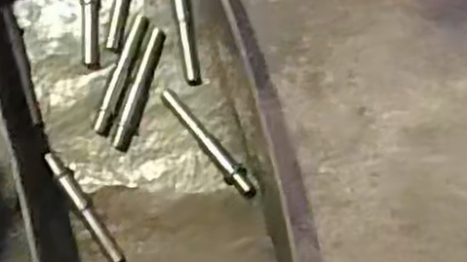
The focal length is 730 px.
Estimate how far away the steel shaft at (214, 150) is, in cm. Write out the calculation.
Edges: (163, 90), (253, 197)
Actual size ≈ 20.3 cm
Apparent size = √((253 - 163)² + (197 - 90)²) = 140 px
Distance from the camera = focal length × actual size / apparent size = 730 × 20.3 / 140 = 105.8 cm
